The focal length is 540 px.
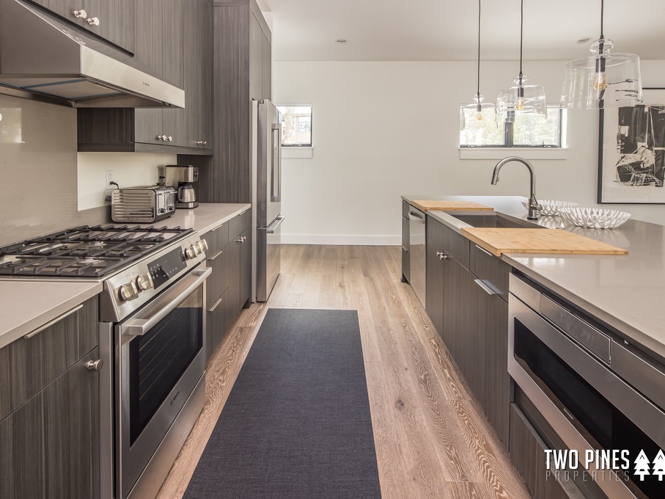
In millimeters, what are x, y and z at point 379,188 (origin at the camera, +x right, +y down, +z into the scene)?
(663, -864, 7607)

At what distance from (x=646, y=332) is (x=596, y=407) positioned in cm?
34

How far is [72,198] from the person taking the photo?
2.47 metres

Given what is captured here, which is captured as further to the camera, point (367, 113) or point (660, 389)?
point (367, 113)

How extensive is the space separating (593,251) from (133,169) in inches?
101

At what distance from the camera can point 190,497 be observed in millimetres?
1767

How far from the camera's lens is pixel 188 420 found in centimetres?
216

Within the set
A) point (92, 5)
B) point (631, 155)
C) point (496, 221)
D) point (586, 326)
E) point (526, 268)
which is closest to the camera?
point (586, 326)

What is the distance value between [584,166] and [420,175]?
2281 mm

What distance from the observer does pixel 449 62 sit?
24.2 ft

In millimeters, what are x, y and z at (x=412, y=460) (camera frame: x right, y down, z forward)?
(301, 792, 2026)

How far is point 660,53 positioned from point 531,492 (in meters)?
7.01

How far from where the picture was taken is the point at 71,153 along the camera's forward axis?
2.45 meters

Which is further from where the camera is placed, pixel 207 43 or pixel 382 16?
pixel 382 16

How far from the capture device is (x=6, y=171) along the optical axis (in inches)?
76.2

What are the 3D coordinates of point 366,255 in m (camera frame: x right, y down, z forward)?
(0.43, 0.08, 6.79)

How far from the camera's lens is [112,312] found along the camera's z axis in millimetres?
1408

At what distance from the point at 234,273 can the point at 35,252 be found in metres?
1.87

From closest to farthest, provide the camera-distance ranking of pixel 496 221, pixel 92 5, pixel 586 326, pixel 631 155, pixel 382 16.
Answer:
pixel 586 326 < pixel 92 5 < pixel 496 221 < pixel 382 16 < pixel 631 155

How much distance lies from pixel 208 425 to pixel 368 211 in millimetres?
5641

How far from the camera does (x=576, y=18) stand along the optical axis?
17.3ft

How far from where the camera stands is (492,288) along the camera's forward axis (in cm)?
210

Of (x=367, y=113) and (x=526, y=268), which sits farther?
(x=367, y=113)
